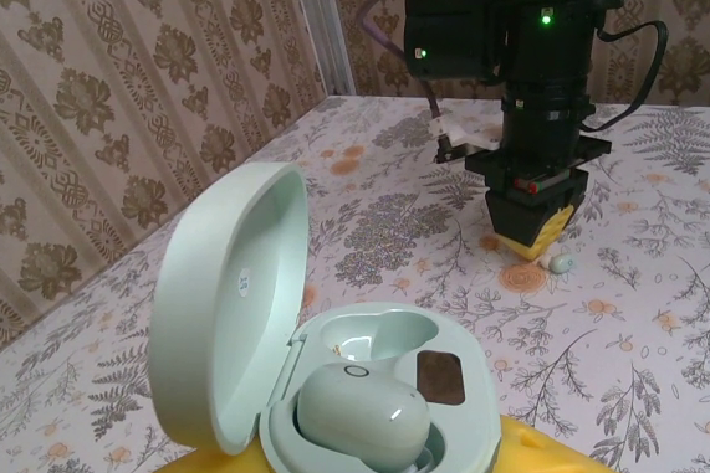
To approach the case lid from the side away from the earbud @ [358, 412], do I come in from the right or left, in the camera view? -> left
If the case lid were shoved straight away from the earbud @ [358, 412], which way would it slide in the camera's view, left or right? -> left
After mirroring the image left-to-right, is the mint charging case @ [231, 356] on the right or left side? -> right
